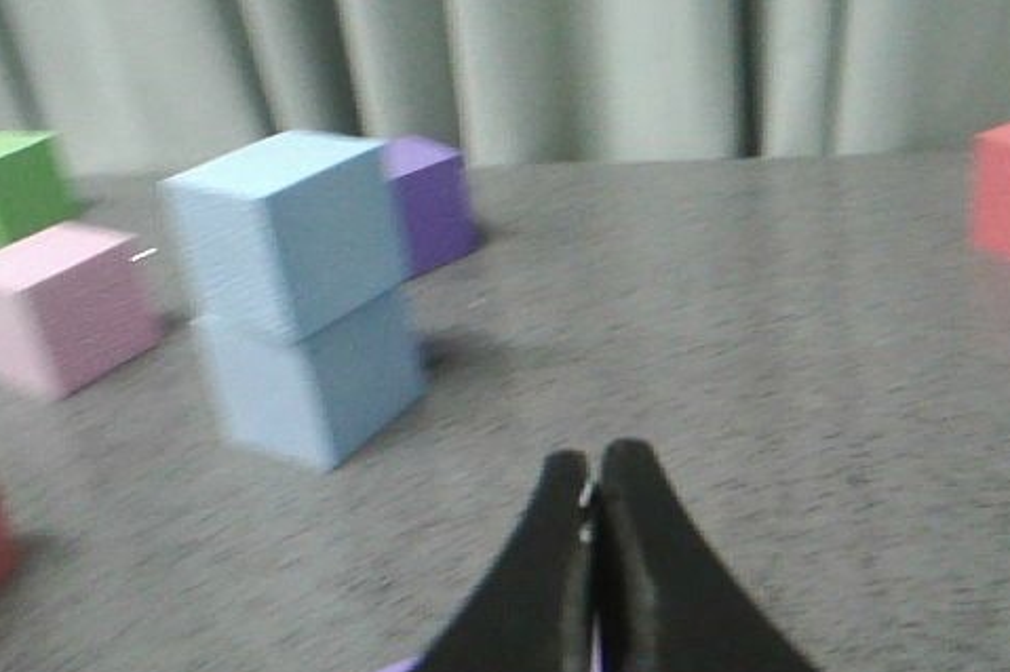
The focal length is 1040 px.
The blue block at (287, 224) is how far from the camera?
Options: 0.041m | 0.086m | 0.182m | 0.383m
0.383m
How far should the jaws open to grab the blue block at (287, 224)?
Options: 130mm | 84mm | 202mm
84mm
